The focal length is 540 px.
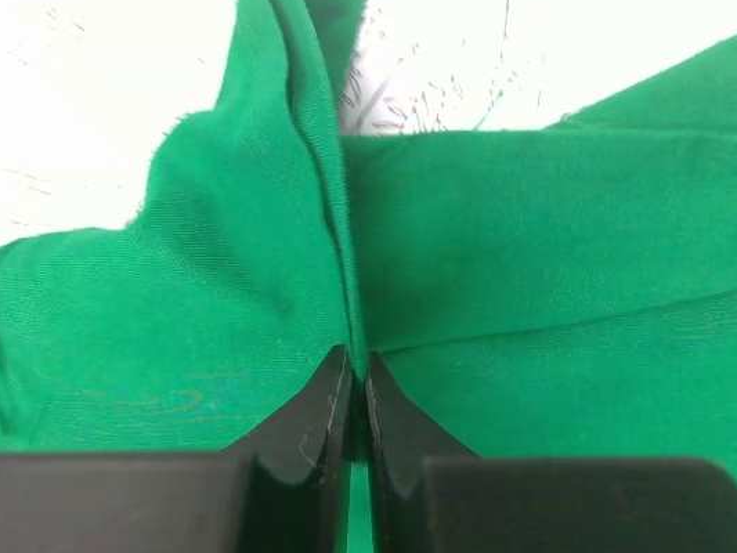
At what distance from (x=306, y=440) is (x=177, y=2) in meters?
0.153

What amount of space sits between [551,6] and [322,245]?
0.280ft

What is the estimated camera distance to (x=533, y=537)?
3.0 centimetres

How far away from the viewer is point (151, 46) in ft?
0.589

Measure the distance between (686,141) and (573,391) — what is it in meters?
0.072

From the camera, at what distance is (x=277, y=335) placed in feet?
0.548

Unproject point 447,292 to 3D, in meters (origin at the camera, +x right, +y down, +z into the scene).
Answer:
(0.022, 0.005, 0.154)

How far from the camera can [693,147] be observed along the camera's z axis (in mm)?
127

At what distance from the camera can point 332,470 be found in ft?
0.220

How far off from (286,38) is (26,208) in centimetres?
13.8

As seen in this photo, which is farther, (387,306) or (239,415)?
(239,415)

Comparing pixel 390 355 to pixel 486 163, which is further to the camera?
pixel 390 355

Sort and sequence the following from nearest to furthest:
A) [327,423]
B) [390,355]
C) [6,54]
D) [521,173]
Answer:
[327,423] < [521,173] < [390,355] < [6,54]

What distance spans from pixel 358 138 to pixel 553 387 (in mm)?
91

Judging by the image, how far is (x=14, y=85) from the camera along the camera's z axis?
8.00 inches

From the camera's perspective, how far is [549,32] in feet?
0.457

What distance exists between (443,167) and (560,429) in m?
0.083

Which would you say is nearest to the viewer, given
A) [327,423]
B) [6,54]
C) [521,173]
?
[327,423]

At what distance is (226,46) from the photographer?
170 mm

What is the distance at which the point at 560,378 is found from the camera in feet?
0.507

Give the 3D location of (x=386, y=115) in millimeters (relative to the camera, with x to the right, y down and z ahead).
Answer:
(5, -46, 158)

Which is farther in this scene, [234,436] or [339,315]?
[234,436]

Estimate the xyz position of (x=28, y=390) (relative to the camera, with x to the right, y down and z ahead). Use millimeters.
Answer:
(-122, 41, 190)
